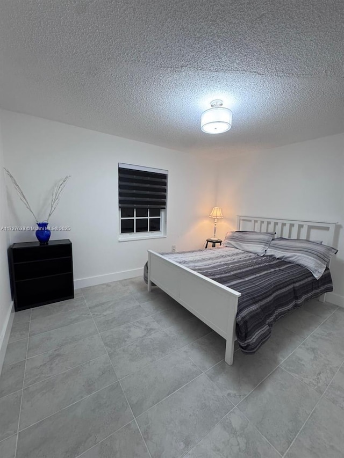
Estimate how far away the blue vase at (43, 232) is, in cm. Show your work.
Endpoints: (43, 222), (43, 244)
True size ≈ 29.0 cm
Size in the image = 244 - 222 = 22 px
Focal length ≈ 180 px
Depth = focal length × true size / size in the image = 180 × 29.0 / 22 = 237.3 cm
